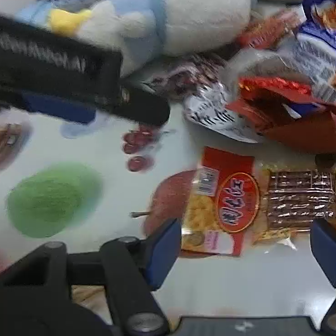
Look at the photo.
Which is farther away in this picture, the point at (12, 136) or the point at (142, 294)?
the point at (12, 136)
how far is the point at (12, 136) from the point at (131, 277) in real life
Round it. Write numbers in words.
fifteen inches
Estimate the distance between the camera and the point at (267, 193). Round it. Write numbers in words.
ten inches
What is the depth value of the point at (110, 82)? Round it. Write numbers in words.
five inches
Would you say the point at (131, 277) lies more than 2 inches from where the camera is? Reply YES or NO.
YES
